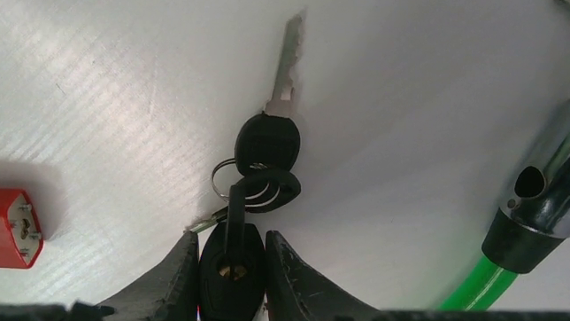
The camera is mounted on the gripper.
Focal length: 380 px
Please estimate how far the silver key blade near (279, 108) lies ahead of the gripper tips along its pointing axis. (in millimetres)
=> 23 millimeters
Would lining up on the silver key blade near (279, 108) mean heading right?
Options: Yes | No
=> Yes
How big is the sideways gap from the hand to the lock near (555, 191), and which way?
Options: 101 millimeters right | 101 millimeters left
=> 101 millimeters right
